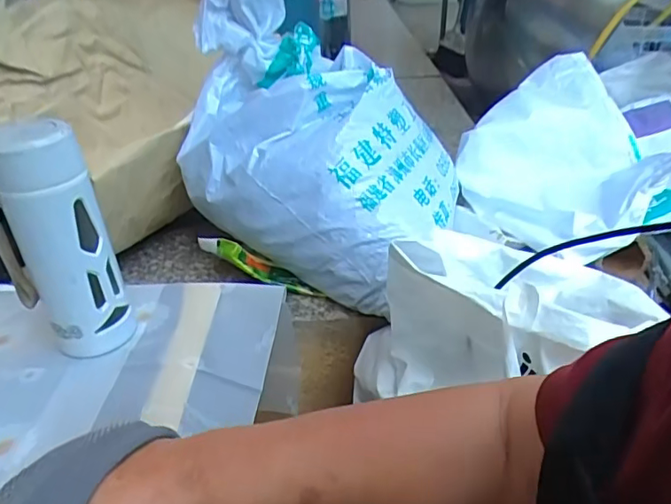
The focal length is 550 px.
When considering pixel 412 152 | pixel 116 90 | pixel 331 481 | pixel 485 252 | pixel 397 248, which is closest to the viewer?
pixel 331 481

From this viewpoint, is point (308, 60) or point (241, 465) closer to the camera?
point (241, 465)

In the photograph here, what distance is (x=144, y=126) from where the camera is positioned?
93.1 cm

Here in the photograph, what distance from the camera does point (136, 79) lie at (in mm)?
928

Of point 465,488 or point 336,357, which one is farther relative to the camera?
point 336,357

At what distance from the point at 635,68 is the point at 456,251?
2.798ft

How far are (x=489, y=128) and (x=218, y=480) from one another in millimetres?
728

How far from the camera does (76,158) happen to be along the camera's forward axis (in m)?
0.457

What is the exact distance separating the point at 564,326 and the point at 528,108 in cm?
53.9

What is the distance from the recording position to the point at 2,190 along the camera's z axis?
0.447 metres

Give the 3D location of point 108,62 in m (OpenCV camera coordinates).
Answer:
(-0.357, -0.298, 0.884)

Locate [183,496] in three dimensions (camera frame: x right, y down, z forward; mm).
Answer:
(-83, 135, 308)

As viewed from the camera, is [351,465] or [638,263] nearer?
[351,465]

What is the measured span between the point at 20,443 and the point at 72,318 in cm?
11.0

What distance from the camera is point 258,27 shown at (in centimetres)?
77.5

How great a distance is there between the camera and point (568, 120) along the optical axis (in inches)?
34.77

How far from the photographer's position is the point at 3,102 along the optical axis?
2.402 feet

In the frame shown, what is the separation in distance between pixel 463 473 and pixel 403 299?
0.857 feet

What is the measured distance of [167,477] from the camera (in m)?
0.311

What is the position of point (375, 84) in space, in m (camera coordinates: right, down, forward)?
(0.052, -0.215, 0.708)

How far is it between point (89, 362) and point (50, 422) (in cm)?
7.0

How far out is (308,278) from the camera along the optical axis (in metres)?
0.736

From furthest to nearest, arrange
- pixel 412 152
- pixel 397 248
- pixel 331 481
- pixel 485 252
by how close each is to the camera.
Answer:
pixel 412 152 → pixel 485 252 → pixel 397 248 → pixel 331 481
